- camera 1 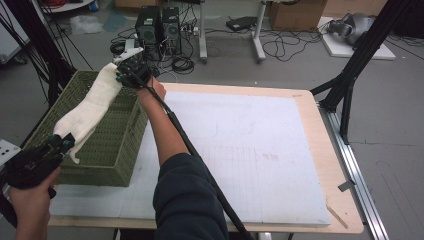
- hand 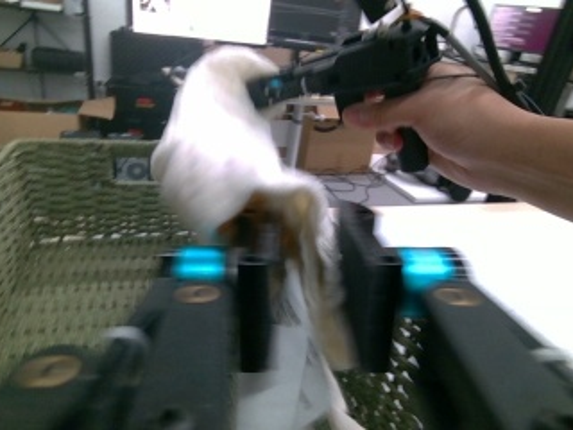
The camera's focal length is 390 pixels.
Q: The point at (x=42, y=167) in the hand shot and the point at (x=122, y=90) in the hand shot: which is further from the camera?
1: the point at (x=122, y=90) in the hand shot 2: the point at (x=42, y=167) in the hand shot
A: 1
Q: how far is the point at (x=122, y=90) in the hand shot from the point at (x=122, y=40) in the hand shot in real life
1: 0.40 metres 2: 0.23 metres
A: 1
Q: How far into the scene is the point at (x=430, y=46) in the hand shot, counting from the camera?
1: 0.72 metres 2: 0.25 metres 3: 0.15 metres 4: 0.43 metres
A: 2
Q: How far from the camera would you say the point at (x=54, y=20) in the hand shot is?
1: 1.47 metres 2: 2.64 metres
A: 2
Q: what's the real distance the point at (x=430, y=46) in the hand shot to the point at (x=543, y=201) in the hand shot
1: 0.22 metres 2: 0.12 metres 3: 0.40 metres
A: 2
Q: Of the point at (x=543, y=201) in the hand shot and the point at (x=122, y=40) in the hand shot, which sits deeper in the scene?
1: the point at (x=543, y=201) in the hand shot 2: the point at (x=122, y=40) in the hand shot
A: 2
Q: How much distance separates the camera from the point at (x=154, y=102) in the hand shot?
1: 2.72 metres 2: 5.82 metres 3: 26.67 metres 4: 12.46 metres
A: 1
